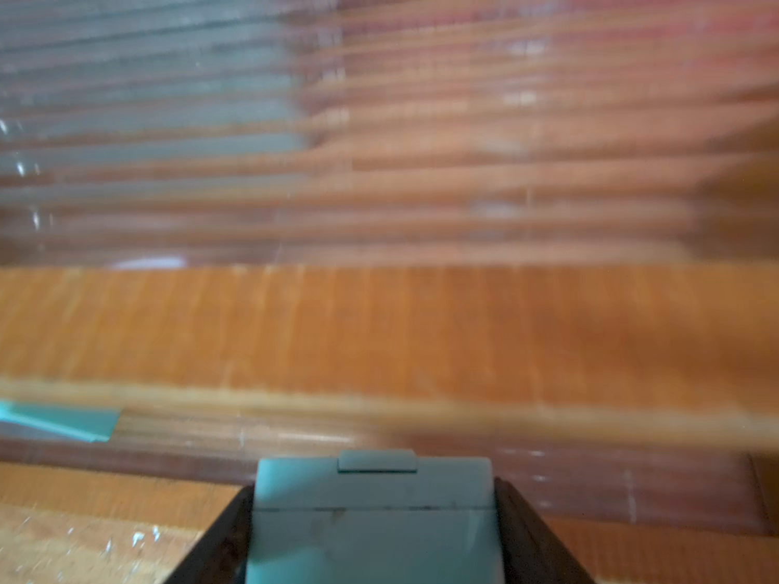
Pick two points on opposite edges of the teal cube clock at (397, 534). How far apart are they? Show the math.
Real size ≈ 5.8 cm
Edges: (251, 534), (498, 534)
Apparent size = 498 − 251 = 247 px
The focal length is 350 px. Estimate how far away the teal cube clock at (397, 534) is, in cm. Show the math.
Distance = focal length × real size / apparent size = 350 × 5.8 / 247 = 8.2 cm
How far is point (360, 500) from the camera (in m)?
0.084
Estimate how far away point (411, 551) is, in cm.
8.0
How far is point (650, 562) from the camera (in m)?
0.139
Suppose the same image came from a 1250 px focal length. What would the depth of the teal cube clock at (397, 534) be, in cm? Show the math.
Distance = focal length × real size / apparent size = 1250 × 5.8 / 247 = 29.4 cm
